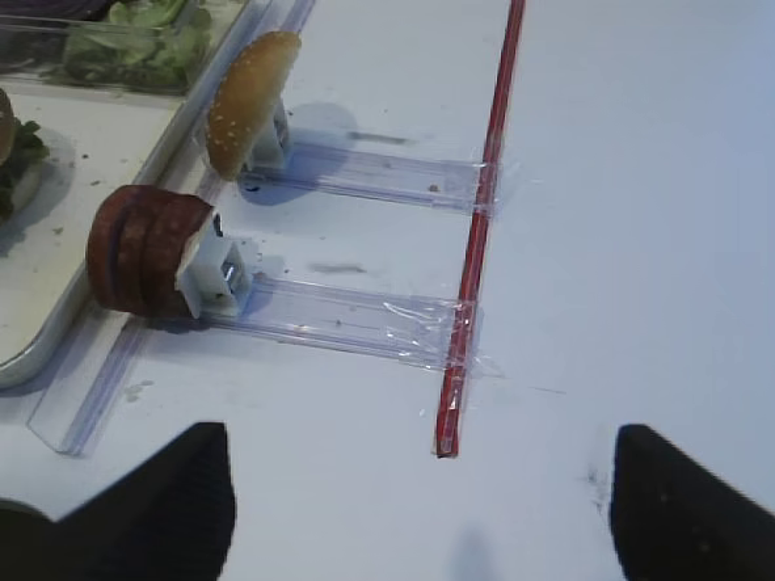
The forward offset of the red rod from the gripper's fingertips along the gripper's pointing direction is 0.19 m.
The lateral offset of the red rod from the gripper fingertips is 0.02 m to the right.
